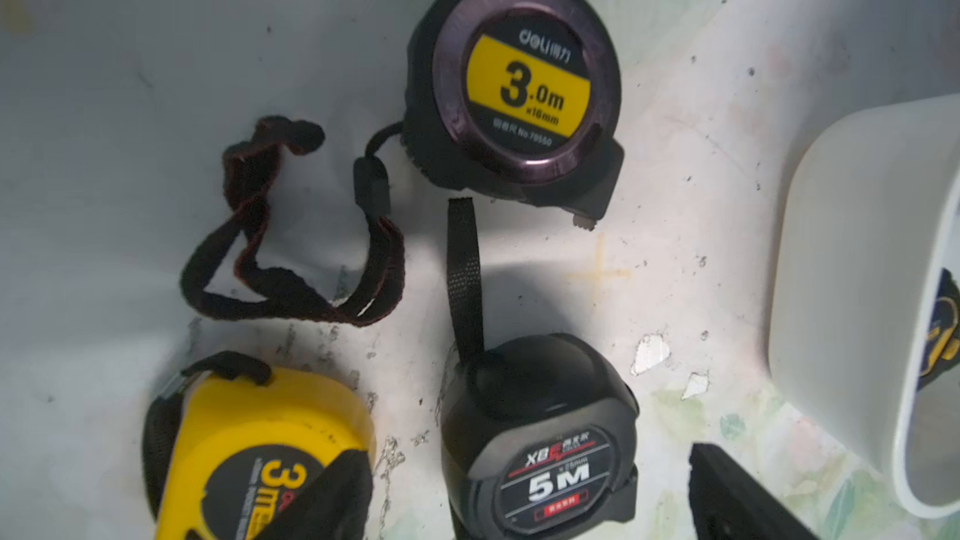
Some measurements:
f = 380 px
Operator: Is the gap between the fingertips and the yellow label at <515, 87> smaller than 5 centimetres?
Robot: No
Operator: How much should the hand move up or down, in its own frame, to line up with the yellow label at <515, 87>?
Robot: Up: 8 centimetres
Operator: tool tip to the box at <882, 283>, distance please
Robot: 13 centimetres
